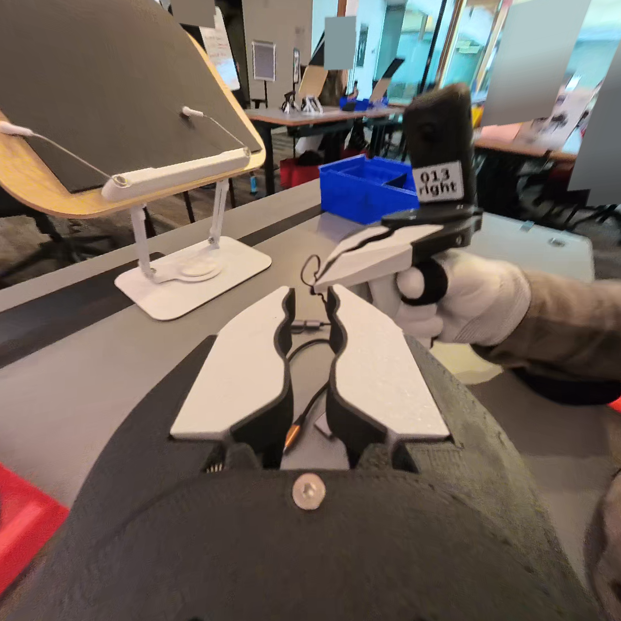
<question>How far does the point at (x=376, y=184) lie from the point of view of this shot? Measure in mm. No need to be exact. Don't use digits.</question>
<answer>five hundred fifty-two millimetres</answer>
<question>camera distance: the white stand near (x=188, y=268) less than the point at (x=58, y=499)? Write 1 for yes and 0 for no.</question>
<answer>0</answer>
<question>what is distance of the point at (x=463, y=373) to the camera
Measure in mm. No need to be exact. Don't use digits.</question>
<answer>three hundred twenty-nine millimetres</answer>
